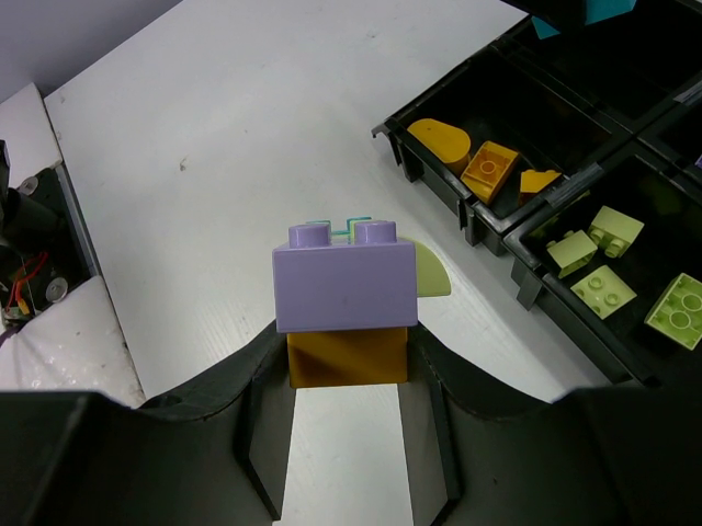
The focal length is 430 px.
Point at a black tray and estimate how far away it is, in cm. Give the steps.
Location: (634, 181)
Endpoints: (603, 164), (603, 370)
Size in pixels = 370 - 164 = 206 px
Physical size ≈ 14.6 cm
Distance = focal length × physical size / size in pixels = 430 × 14.6 / 206 = 30.5 cm
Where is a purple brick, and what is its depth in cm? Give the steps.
Location: (340, 285)
Endpoints: (275, 279), (415, 272)
Size in pixels = √((415 - 275)² + (279 - 272)²) = 140 px
Physical size ≈ 3.2 cm
Distance = focal length × physical size / size in pixels = 430 × 3.2 / 140 = 9.8 cm
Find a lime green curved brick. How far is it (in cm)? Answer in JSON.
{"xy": [674, 317], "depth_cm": 30.3}
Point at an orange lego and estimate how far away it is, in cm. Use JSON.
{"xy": [488, 170], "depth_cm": 38.9}
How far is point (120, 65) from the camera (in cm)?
61.8
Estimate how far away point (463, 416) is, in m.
0.062
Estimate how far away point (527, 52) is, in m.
0.352
